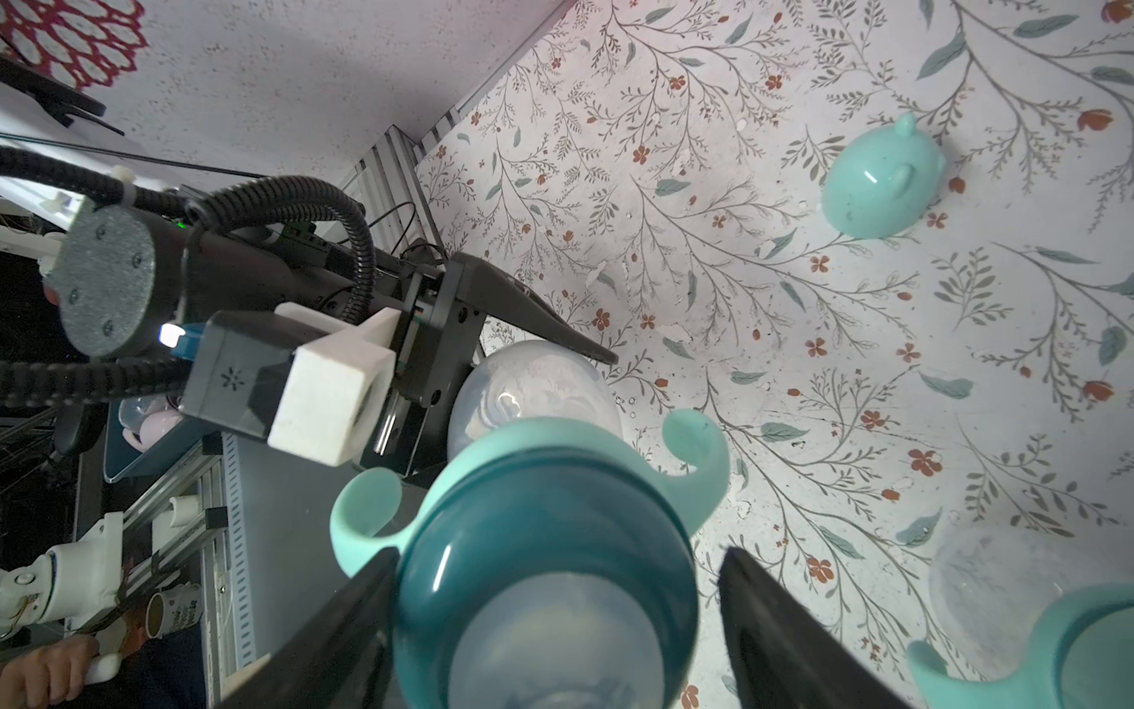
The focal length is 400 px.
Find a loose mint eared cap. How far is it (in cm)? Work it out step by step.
Pixel: (880, 184)
Endpoints: (849, 143), (915, 222)
Size in the image = sqrt((915 - 849)^2 + (222 - 143)^2) = 103 px
Actual size ≈ 6.8 cm
Depth = focal length * actual size / size in the image = 400 * 6.8 / 103 = 26.4 cm
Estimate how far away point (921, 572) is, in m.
0.25
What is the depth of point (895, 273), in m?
0.29
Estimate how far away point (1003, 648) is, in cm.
23.1
